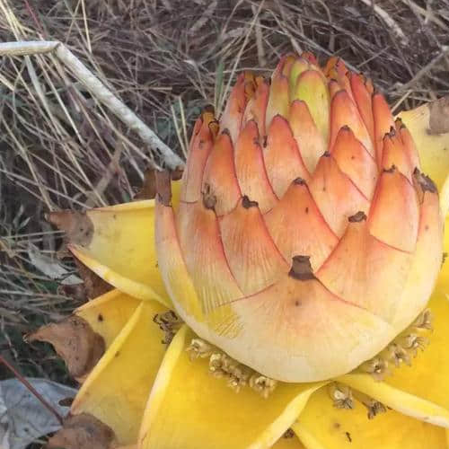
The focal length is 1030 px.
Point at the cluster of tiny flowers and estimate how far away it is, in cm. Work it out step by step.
Position in the image: (231, 369)
Edges: (189, 344), (271, 392)
Apparent span = sqrt((271 - 189)^2 + (392 - 344)^2) = 95 px
Actual span ≈ 4.5 cm
Distance from the camera = focal length * actual span / apparent span = 1030 * 4.5 / 95 = 48.8 cm
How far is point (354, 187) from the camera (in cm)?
45.9
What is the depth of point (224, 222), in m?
0.453
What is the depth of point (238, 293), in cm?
45.6
